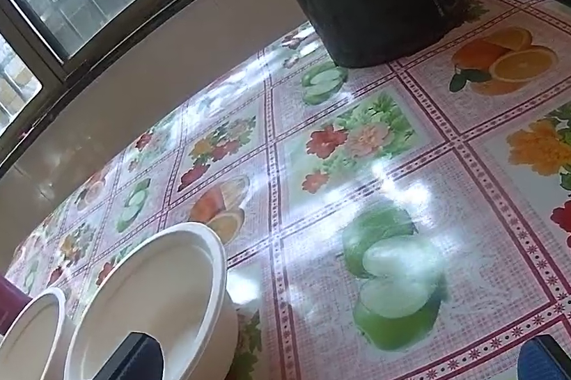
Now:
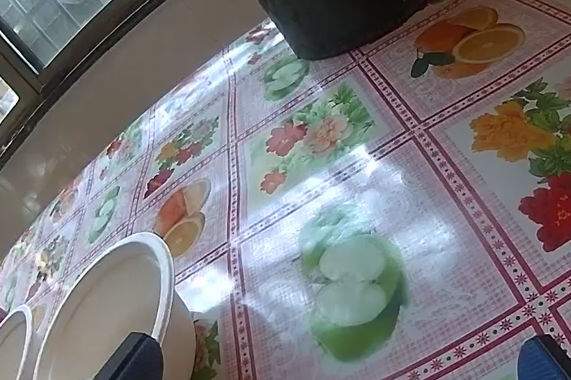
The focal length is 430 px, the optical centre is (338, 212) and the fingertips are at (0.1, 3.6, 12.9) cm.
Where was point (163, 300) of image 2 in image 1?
[216, 285]
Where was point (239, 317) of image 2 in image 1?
[281, 307]
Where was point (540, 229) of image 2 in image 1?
[570, 237]
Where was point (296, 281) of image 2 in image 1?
[339, 275]
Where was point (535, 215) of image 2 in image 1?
[566, 224]
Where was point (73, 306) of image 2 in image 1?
[112, 290]
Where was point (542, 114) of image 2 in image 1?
out of view
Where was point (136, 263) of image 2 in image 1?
[181, 251]
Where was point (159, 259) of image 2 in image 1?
[209, 247]
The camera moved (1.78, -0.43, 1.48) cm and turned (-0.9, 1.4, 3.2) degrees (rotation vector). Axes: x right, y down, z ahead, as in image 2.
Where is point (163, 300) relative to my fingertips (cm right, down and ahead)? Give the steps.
In image 1: (216, 285)
Lens distortion: too large to triangulate
Estimated depth ~ 17.2 cm
Right of the camera ~ -7.6 cm
Down from the camera ~ 3.8 cm
From the fingertips = (right, down, depth) - fingertips = (-7.6, 3.8, 17.2) - (0.1, 3.6, 12.9) = (-7.7, 0.2, 4.3) cm
Between the fingers? no
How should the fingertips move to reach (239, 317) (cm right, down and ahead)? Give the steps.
In image 1: (281, 307)
Lens distortion: too large to triangulate
Estimated depth ~ 21.1 cm
Right of the camera ~ -5.1 cm
Down from the camera ~ 5.4 cm
From the fingertips = (right, down, depth) - fingertips = (-5.1, 5.4, 21.1) - (0.1, 3.6, 12.9) = (-5.2, 1.8, 8.2) cm
Between the fingers? no
